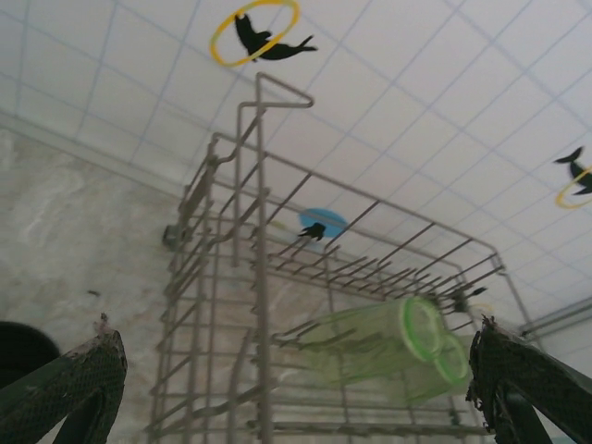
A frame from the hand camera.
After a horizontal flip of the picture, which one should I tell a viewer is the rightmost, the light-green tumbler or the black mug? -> the black mug
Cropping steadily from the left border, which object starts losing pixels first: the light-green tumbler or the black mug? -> the black mug
